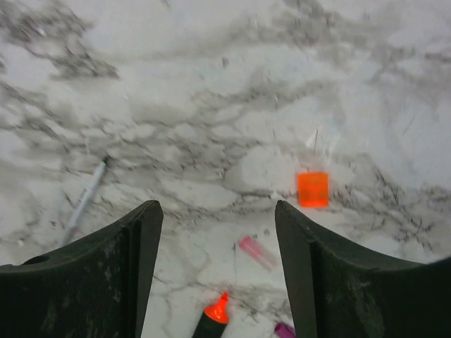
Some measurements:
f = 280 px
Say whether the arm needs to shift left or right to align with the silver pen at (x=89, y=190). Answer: Confirmed: left.
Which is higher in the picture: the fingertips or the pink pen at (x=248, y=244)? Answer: The fingertips are higher in the picture.
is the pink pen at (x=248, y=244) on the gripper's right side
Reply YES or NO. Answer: YES
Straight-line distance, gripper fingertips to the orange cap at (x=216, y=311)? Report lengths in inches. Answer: About 6.7 inches.
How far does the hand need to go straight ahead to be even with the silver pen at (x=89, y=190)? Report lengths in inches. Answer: Looks like 3.4 inches.
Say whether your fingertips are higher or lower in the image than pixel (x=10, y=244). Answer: In the image, the fingertips appear higher than pixel (x=10, y=244).
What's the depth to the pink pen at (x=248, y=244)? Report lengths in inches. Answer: Estimated at 10.7 inches.
